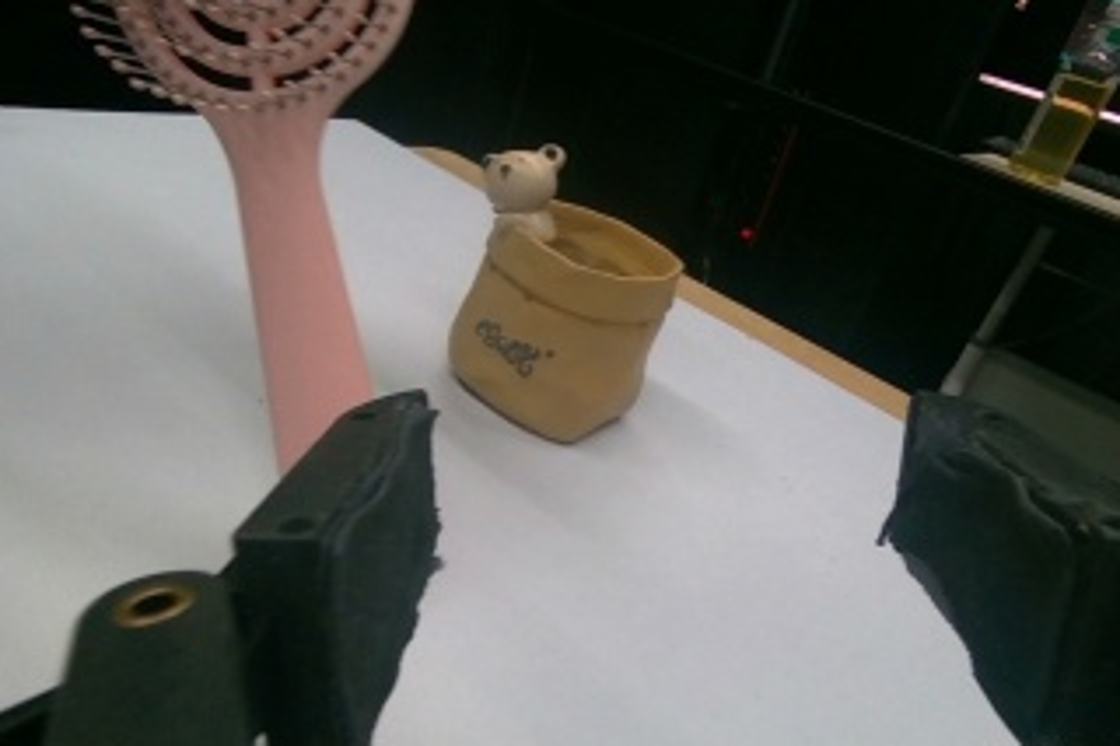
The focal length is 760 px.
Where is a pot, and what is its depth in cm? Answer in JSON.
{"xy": [565, 323], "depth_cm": 28.7}
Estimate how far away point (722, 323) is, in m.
0.479
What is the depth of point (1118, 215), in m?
0.999
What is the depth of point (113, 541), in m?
0.210
